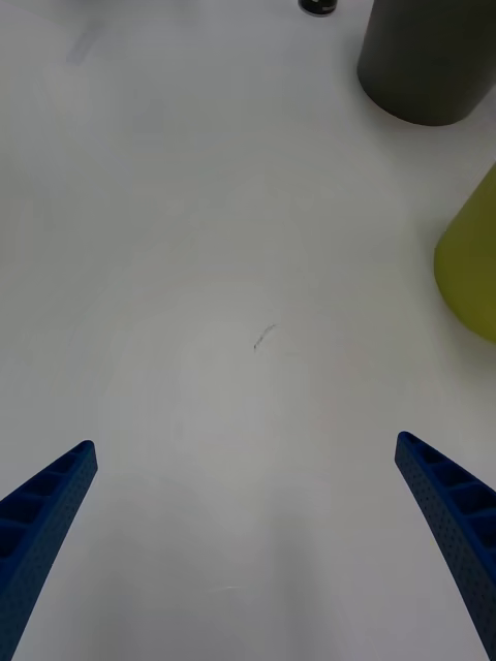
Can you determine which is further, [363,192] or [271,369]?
[363,192]

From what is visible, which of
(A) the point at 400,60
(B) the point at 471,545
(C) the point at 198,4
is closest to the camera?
(B) the point at 471,545

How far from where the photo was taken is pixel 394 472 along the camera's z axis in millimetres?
328

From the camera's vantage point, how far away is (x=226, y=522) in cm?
29.8

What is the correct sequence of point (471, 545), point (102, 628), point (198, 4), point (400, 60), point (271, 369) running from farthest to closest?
point (198, 4)
point (400, 60)
point (271, 369)
point (102, 628)
point (471, 545)

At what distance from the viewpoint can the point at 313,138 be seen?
459 mm

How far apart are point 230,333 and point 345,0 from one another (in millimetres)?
534

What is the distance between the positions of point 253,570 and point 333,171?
39.1cm

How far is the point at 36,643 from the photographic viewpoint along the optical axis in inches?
10.05

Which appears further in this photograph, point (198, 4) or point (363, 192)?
point (198, 4)

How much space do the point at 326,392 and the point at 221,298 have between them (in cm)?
12.3

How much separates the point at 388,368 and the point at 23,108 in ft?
1.500

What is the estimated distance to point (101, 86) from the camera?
1.469 feet

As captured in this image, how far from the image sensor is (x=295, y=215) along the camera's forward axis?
414 mm

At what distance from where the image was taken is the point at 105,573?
276 millimetres

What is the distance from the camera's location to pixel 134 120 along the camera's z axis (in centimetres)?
43.4

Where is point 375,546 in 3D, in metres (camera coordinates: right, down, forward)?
(0.100, 0.162, 0.305)

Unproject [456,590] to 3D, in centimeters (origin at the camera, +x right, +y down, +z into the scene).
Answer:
(16.1, 19.5, 30.4)

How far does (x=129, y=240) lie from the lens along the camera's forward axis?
14.97 inches

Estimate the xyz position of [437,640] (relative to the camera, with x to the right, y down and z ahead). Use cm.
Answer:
(14.0, 22.2, 29.0)

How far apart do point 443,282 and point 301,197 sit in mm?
166

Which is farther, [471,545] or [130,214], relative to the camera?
[130,214]

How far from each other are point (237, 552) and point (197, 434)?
8.9cm
